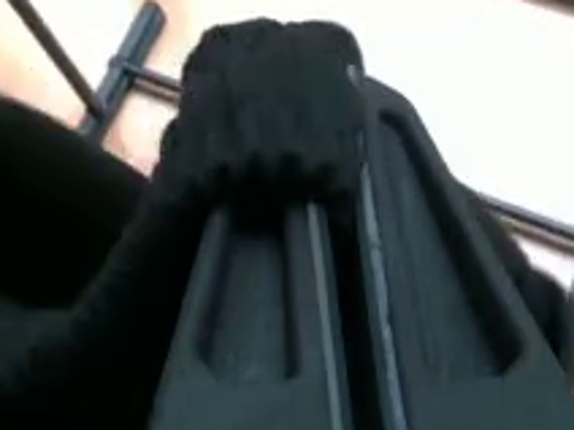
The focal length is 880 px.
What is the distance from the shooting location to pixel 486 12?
1304 mm

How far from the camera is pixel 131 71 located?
4.388ft

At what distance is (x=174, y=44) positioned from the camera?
138.0 centimetres

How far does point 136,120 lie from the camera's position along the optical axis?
4.418 feet

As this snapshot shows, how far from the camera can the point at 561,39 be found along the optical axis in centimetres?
127.3

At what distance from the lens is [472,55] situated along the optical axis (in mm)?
1287

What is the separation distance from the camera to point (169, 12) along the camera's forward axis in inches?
54.85
